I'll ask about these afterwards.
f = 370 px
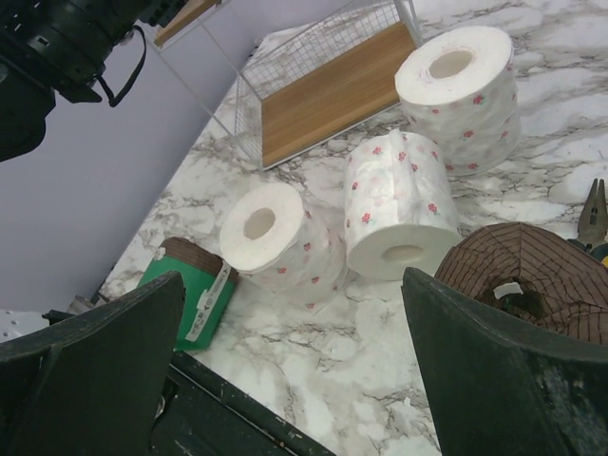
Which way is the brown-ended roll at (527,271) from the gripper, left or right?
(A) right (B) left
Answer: (A) right
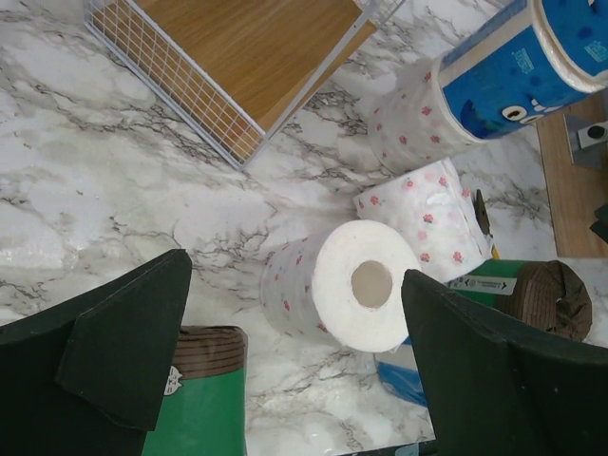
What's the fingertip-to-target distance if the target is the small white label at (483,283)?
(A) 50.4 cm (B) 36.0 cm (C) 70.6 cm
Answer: (B) 36.0 cm
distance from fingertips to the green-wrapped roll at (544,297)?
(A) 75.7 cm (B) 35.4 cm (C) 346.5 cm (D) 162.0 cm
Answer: (B) 35.4 cm
